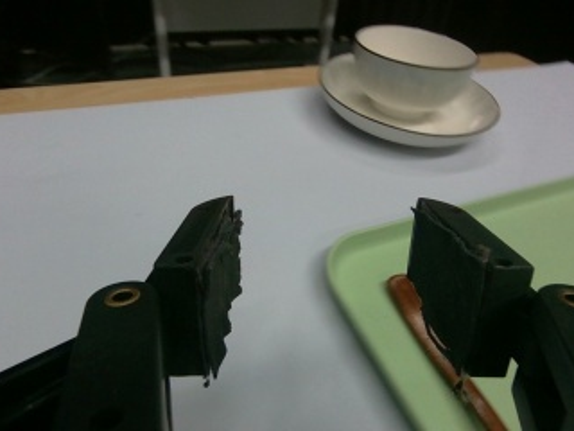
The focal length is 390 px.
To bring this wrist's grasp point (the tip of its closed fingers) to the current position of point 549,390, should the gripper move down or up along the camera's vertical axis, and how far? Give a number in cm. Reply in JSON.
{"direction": "down", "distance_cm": 2.7}

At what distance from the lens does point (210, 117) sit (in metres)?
0.370

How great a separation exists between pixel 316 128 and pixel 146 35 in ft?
6.100

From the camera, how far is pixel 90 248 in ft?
0.779

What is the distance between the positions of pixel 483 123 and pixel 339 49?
7.291ft

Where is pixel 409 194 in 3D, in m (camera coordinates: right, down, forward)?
(0.099, -0.017, 0.313)

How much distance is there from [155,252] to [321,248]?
106mm

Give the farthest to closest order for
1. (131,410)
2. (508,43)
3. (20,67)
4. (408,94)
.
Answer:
(20,67) → (508,43) → (408,94) → (131,410)

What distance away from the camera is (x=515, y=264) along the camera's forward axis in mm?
72

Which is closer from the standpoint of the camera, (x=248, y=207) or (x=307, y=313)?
(x=307, y=313)

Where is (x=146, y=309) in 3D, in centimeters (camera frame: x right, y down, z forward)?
(-2.4, 1.6, 6.6)

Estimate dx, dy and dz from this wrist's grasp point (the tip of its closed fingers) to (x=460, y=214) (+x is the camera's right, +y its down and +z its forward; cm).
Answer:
(3.1, -0.2, -1.8)

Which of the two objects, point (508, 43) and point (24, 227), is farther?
point (508, 43)

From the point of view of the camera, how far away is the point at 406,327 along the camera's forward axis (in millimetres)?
214

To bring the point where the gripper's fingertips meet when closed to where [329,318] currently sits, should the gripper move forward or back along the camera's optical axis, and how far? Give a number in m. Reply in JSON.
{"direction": "forward", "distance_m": 0.107}

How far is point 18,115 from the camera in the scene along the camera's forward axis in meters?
0.339

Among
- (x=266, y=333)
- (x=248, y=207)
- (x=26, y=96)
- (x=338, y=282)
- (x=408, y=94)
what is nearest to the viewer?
(x=266, y=333)

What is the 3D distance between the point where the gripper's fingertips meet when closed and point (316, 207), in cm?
17.9

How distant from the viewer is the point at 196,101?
38.9 cm

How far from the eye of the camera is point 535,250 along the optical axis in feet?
0.899

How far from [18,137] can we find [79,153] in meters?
0.058

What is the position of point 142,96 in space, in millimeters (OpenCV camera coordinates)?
(-158, -131, 427)

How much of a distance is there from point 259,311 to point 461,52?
32.4 centimetres

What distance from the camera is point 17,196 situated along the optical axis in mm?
265

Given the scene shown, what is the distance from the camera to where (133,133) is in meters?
0.336

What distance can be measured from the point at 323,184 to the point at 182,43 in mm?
2127

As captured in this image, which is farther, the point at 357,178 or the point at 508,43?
the point at 508,43
